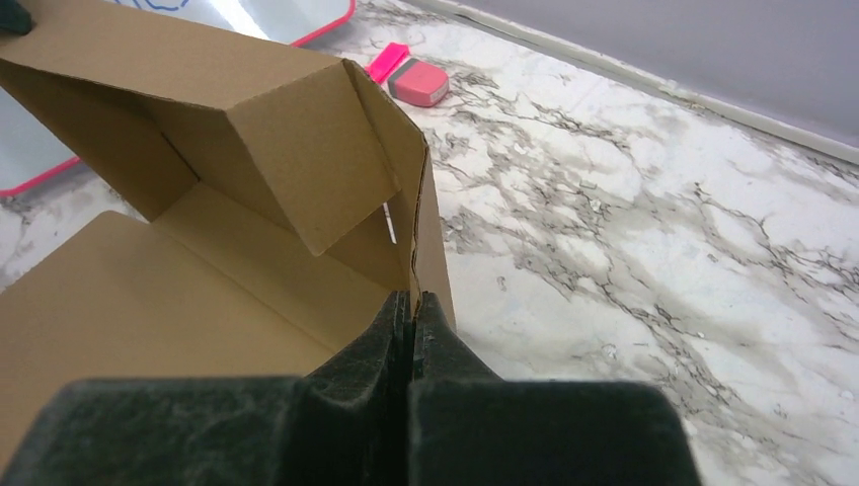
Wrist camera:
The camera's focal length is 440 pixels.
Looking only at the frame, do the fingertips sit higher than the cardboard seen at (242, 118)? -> No.
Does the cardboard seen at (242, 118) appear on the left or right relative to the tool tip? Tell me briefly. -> I'm going with left.
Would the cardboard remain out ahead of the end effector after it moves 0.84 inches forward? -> yes
